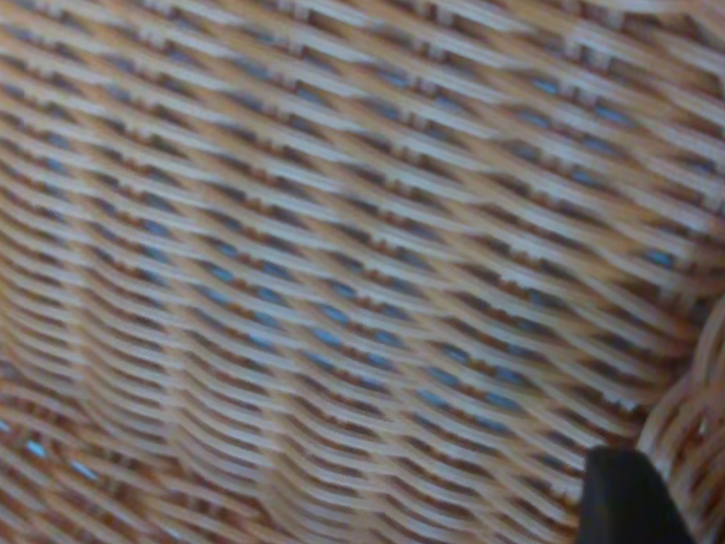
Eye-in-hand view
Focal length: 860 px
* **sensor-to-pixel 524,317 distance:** 0.155 meters
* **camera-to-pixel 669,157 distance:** 0.134 meters
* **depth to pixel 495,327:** 0.158 meters
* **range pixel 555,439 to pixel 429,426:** 0.025 meters
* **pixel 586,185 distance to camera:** 0.141 meters
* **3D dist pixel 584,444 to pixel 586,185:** 0.050 meters
